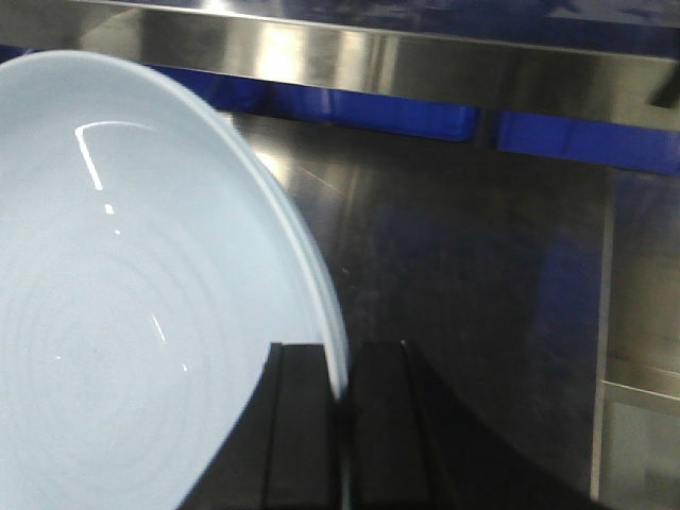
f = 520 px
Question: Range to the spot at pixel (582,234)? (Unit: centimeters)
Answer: 40.5cm.

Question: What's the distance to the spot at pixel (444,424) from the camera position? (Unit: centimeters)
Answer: 8.3cm.

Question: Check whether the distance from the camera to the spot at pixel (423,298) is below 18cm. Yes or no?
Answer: No.

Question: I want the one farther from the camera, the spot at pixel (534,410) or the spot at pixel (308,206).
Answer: The spot at pixel (308,206).

